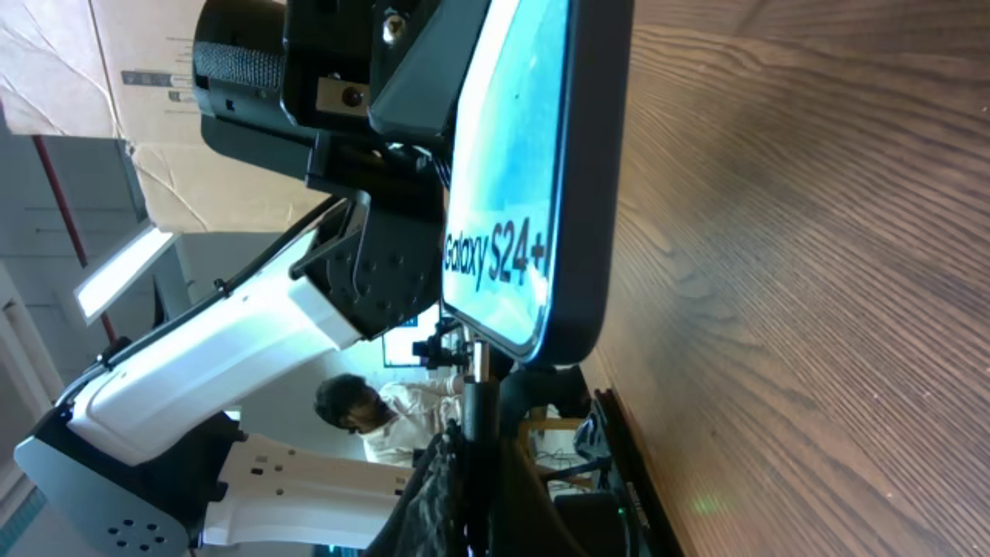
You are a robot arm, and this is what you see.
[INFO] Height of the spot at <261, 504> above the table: 31.2 cm.
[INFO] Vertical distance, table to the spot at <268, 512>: 30.7 cm.
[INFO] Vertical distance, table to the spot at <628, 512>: 3.0 cm.
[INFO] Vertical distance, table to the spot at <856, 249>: 0.0 cm.
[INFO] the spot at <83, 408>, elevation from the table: 41.6 cm.
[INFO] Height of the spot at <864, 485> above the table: 0.0 cm.
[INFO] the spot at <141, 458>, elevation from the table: 38.6 cm.
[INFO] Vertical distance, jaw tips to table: 18.5 cm.
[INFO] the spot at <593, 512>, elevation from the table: 5.6 cm.
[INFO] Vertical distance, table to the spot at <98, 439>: 40.9 cm.
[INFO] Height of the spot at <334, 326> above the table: 25.0 cm.
